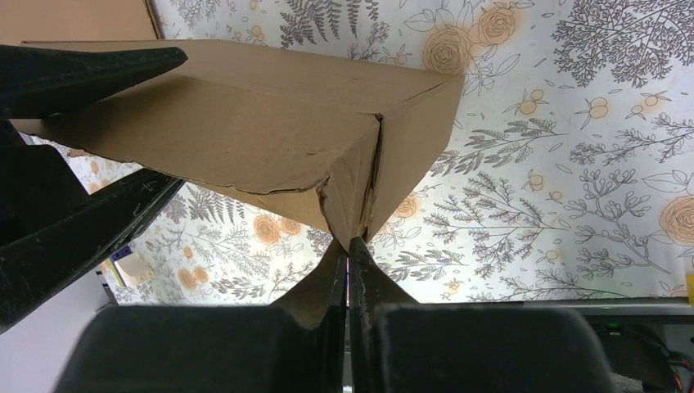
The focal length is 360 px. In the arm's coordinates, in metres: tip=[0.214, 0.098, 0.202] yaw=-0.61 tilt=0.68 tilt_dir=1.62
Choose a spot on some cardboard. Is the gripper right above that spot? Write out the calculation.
Cardboard: at (307, 133)
Spot straight below the gripper: (374, 219)
Gap right in the image: about -0.013 m
Gap up in the image: about 0.047 m
Image right, in the arm's axes = (cos(yaw), sin(yaw)) = (cos(-0.61), sin(-0.61)) = (0.820, -0.573)
Image up, in the arm's axes = (-sin(yaw), cos(yaw)) = (0.573, 0.820)
Move = gap right * image right + gap up * image up = -0.013 * (0.820, -0.573) + 0.047 * (0.573, 0.820) = (0.016, 0.046) m
New position = tip + move = (0.214, 0.098) + (0.016, 0.046) = (0.230, 0.144) m
Distance to move = sqrt(0.016^2 + 0.046^2) = 0.049 m
Lined up (within 0.02 m)? 0.049 >= 0.02, so no
